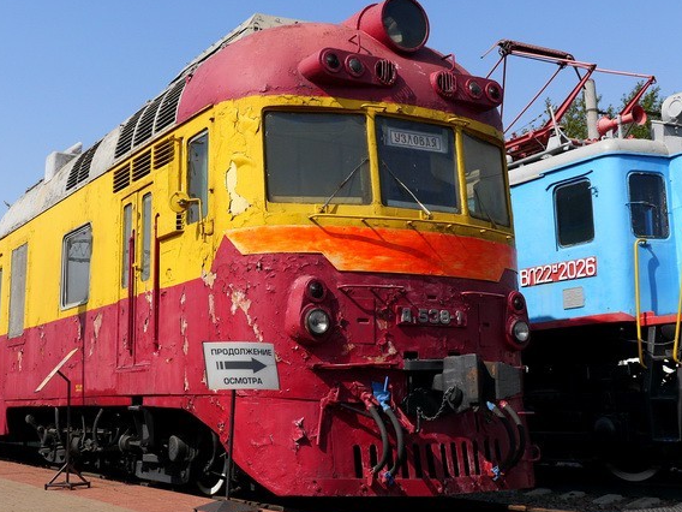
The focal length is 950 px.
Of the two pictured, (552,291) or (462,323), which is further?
(552,291)

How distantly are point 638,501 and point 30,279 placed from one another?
730 centimetres

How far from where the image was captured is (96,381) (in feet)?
30.3

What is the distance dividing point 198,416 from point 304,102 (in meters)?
2.60

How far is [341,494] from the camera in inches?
265

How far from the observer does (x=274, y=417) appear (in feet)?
22.7

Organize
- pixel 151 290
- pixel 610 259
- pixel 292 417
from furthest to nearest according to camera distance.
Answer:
pixel 610 259 → pixel 151 290 → pixel 292 417

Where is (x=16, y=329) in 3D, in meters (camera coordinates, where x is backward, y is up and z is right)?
(-11.66, -0.92, -4.03)

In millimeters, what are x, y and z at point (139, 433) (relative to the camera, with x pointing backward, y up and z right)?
(-9062, -1700, -1932)

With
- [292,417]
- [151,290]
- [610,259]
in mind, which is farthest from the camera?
[610,259]

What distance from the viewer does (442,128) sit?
26.5ft

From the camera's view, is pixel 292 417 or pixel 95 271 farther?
pixel 95 271

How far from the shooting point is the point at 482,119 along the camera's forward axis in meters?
8.44

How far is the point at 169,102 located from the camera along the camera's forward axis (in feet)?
28.6

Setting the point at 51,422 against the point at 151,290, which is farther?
the point at 51,422

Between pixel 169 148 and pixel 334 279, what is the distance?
207cm

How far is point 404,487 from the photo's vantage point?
269 inches

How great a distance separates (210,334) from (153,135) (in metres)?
2.22

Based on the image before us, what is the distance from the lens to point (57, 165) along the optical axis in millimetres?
13365

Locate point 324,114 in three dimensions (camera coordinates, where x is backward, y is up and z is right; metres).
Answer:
(-7.59, 1.12, -0.13)

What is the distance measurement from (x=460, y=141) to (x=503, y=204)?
812mm

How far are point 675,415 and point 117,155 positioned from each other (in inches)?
243

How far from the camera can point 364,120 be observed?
7.65 metres
